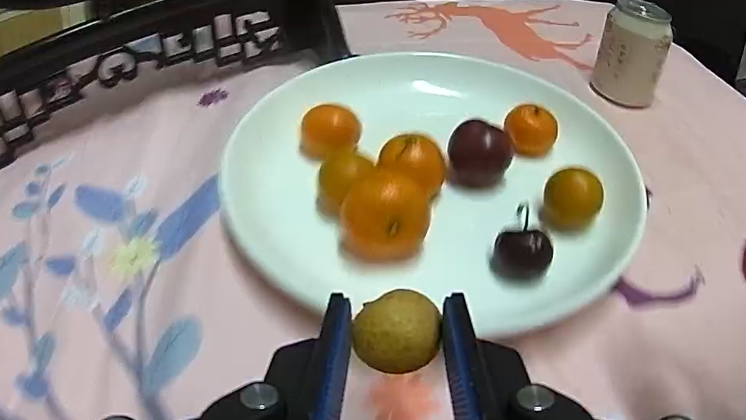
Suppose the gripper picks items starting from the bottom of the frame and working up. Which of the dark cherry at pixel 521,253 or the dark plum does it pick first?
the dark cherry
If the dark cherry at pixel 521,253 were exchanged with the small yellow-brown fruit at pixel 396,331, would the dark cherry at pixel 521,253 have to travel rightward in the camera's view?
no
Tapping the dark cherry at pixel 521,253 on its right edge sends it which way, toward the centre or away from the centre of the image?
toward the centre
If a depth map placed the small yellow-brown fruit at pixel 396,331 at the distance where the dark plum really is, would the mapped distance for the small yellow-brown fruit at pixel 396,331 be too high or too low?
too high
